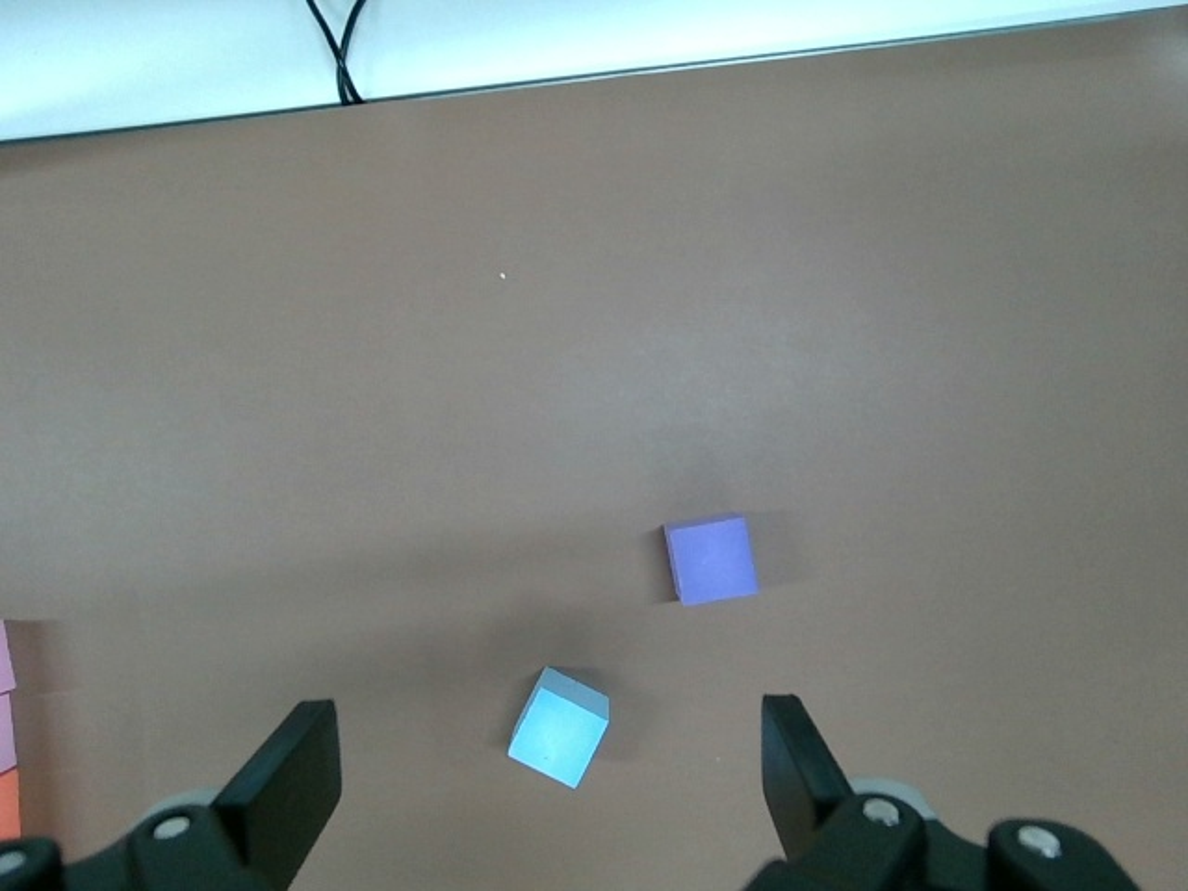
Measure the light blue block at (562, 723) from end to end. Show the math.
Physical size ≈ 7.3 cm
Endpoints: (538, 772), (582, 685)
Size in pixels = √((582 - 538)² + (772 - 685)²) = 97 px
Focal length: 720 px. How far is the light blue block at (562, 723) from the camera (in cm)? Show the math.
Depth = focal length · physical size / size in pixels = 720 · 7.3 / 97 = 54.2 cm
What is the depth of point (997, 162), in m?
0.618
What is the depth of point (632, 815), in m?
0.611
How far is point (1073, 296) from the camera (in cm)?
61.5
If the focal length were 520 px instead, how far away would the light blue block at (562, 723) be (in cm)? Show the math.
Depth = focal length · physical size / size in pixels = 520 · 7.3 / 97 = 39.1 cm
